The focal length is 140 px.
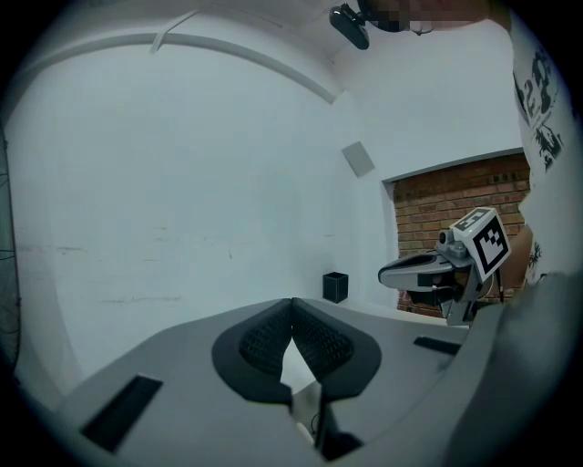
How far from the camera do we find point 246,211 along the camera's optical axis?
463 millimetres

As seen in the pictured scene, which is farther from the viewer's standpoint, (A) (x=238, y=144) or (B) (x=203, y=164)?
(A) (x=238, y=144)

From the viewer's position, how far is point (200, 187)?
0.380m

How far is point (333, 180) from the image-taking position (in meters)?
0.746

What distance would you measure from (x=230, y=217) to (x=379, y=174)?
959mm

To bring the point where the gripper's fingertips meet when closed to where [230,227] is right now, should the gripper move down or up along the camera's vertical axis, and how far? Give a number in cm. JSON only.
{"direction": "up", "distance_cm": 7.2}

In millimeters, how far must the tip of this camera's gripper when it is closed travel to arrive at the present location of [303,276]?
503

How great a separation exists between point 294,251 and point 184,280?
41.2cm

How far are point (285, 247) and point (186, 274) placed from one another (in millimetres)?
360

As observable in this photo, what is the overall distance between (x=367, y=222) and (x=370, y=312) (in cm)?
60.7

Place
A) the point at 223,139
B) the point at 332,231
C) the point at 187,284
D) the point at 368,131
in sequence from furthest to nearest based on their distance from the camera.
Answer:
the point at 368,131 > the point at 332,231 > the point at 223,139 > the point at 187,284

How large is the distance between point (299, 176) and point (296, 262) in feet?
1.262

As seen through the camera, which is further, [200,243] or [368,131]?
[368,131]

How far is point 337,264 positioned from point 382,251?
0.355 m

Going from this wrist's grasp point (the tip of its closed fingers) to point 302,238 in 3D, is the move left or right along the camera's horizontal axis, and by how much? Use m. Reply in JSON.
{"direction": "right", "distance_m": 0.043}

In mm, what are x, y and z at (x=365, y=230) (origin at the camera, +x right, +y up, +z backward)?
(518, 20, -888)

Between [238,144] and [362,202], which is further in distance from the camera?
[362,202]

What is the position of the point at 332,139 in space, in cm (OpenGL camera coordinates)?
(27.6, 62.2, -78.5)

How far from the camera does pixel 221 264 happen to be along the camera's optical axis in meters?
0.410

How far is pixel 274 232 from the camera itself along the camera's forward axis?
52.1 cm

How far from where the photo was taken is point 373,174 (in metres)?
0.833

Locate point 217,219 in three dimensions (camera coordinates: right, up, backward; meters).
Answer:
(-0.237, 0.044, -0.409)

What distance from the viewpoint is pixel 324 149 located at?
2.381 ft

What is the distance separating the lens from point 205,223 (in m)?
0.388

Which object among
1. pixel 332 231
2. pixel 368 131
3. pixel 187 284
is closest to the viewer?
pixel 187 284

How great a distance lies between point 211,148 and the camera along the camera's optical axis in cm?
39.5

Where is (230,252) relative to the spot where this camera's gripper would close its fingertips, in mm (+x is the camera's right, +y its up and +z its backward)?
(-208, -9, -317)
